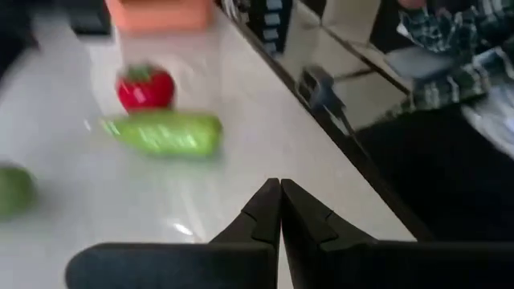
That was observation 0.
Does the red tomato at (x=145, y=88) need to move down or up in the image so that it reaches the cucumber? down
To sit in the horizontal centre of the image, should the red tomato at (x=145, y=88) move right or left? right
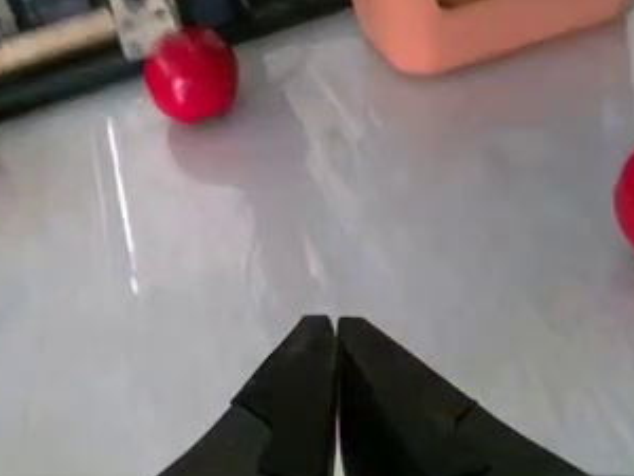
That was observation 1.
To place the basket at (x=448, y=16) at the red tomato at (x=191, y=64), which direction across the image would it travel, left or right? left
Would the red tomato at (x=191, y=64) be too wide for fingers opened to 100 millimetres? No.
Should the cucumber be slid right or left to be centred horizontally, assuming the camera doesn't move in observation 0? right
